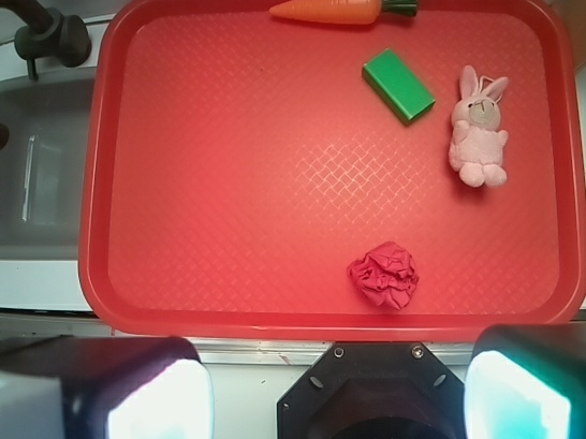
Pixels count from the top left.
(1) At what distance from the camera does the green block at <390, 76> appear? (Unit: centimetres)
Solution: 31cm
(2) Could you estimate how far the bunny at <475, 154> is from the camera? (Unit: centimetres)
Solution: 29cm
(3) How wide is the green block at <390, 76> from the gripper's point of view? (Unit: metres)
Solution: 0.04m
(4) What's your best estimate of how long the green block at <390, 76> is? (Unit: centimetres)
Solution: 7cm
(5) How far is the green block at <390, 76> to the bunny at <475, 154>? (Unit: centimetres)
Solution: 10cm
